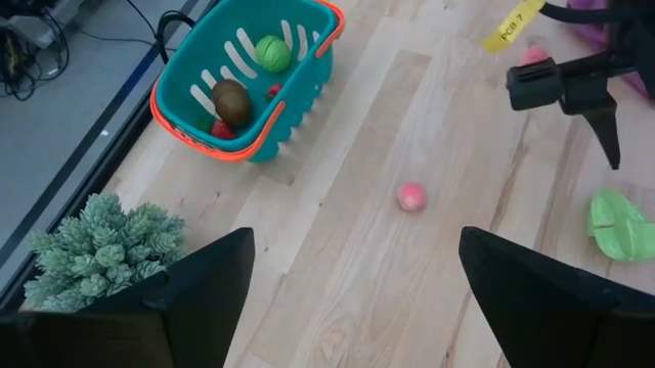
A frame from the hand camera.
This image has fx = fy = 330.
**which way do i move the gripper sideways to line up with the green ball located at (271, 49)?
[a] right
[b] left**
b

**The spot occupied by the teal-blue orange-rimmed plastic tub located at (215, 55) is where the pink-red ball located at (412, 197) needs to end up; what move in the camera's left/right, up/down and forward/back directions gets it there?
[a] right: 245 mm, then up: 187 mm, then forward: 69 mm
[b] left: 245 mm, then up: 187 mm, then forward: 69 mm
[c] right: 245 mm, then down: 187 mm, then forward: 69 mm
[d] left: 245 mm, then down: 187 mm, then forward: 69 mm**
b

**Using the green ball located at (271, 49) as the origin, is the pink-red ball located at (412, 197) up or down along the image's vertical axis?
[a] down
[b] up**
a

